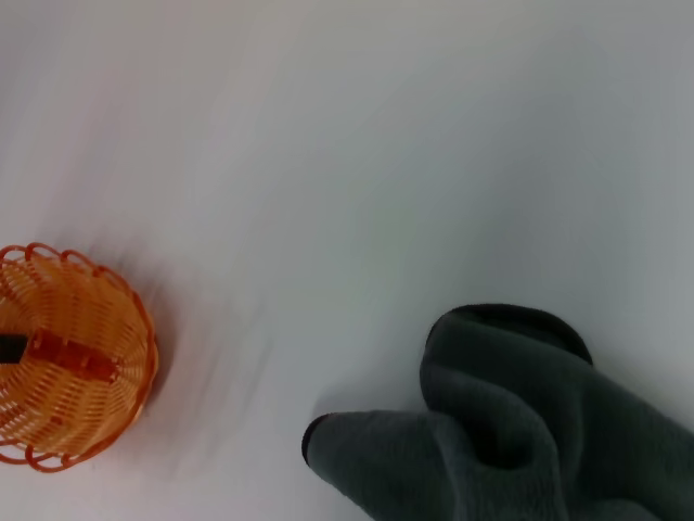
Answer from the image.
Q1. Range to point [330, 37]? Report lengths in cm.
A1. The depth is 39.7 cm.

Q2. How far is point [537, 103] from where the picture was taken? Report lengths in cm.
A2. Looks like 36.5 cm.

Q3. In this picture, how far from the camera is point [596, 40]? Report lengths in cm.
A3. Depth: 36.3 cm.

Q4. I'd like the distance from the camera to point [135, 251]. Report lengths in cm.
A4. I'd say 40.2 cm.

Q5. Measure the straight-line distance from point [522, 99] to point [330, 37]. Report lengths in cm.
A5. 11.7 cm

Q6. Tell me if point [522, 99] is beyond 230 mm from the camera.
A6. yes

